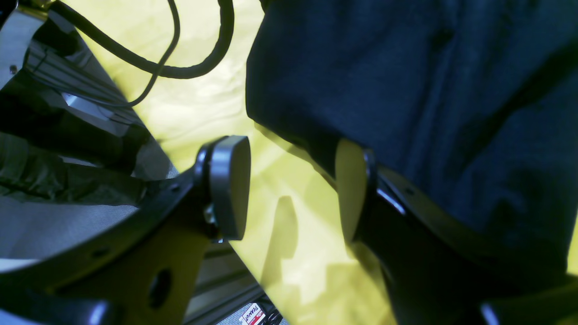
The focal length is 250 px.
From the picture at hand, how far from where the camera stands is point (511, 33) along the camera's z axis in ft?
0.579

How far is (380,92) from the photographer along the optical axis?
0.589 ft

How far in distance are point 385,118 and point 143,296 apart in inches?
6.74

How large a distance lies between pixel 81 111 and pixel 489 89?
55.90 inches

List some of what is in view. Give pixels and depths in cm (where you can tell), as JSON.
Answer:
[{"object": "black cable", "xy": [198, 67]}, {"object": "T-shirt", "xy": [406, 67], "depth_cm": 18.1}]

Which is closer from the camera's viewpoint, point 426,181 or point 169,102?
point 426,181

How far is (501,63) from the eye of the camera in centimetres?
17.6

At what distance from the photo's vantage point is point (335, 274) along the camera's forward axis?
0.188m

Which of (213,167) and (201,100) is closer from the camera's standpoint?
(213,167)

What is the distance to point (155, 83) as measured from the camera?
262 millimetres

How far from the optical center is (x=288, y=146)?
0.699 ft

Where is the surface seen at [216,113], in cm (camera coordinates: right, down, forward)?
(-7.0, -4.7, 23.7)

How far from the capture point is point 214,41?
9.95 inches

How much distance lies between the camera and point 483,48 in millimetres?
177

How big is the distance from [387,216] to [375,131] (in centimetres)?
11.1

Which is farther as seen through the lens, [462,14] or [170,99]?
[170,99]

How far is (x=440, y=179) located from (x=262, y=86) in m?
0.147

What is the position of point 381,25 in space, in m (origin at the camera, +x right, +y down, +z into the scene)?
(0.066, -0.099, 0.178)
